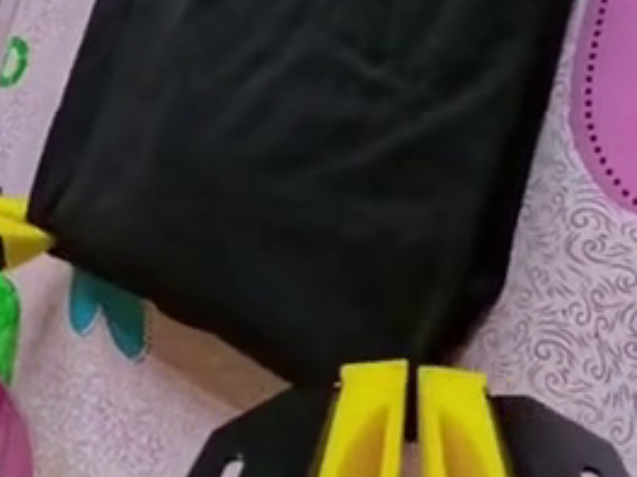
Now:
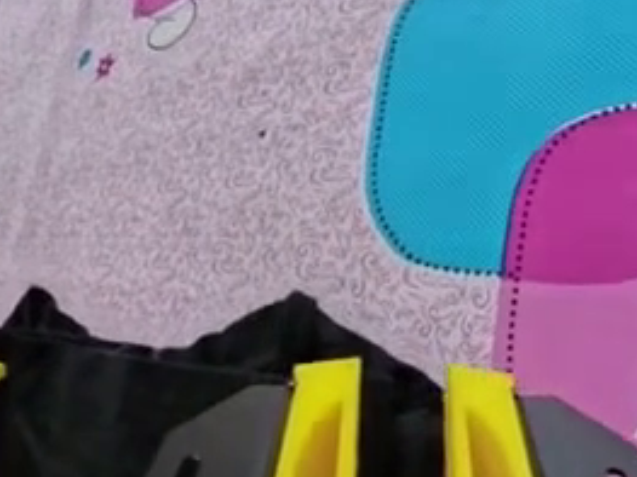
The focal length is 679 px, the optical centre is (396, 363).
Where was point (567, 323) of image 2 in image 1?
out of view
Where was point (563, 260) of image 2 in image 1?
out of view
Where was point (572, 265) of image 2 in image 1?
out of view
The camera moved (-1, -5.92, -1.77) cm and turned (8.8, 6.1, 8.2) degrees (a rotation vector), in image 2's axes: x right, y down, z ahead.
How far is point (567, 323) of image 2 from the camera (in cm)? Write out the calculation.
In image 1: out of view, so can't triangulate
Depth by eye: about 20.1 cm
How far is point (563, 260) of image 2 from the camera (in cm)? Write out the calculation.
In image 1: out of view, so can't triangulate
Depth by eye: about 20.3 cm
